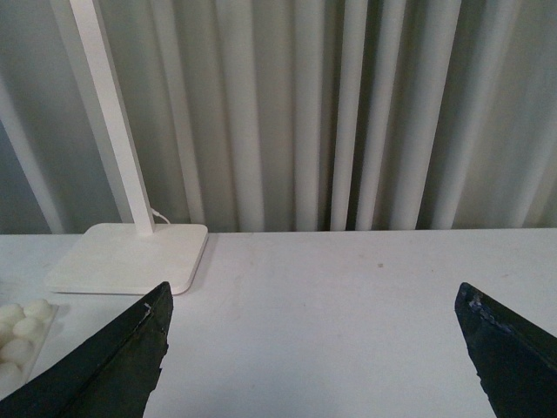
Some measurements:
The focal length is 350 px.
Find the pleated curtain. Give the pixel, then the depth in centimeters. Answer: x=348, y=112, 52 centimeters
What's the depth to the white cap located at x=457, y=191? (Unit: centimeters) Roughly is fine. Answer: No white cap in view
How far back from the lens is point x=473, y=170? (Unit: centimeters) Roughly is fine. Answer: 60
